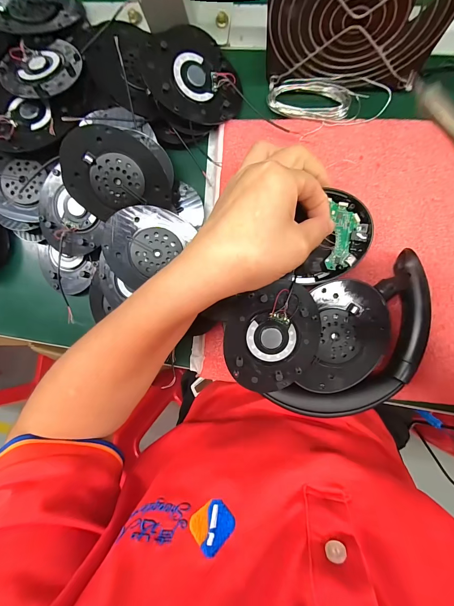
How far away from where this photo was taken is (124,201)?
0.765ft

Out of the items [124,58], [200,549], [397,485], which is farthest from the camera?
[124,58]

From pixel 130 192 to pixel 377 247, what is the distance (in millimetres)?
212

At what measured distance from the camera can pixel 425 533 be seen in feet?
0.606

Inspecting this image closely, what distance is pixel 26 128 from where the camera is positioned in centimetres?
24.1

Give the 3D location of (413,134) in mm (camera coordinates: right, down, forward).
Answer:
(156, -140, 232)

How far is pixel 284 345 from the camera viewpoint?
21.1 cm

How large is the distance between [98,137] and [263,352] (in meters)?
0.208

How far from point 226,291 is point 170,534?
0.488ft

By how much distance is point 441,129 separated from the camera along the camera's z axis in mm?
229

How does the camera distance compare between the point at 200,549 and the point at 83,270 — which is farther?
the point at 83,270

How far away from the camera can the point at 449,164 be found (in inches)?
8.95

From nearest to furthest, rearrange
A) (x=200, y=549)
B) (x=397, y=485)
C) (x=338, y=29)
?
(x=200, y=549), (x=338, y=29), (x=397, y=485)

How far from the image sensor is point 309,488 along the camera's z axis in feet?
0.673

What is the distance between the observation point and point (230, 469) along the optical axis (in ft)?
0.675

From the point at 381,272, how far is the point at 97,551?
277 millimetres

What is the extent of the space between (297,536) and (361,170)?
0.893 feet

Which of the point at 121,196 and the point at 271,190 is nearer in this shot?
the point at 271,190

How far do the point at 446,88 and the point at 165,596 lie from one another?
0.396 metres

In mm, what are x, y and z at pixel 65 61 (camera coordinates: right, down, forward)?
(-141, -210, 243)

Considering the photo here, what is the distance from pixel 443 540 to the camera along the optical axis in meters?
0.186

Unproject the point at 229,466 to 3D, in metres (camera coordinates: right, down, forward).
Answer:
(0.002, 0.122, 0.209)

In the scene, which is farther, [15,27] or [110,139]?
[15,27]
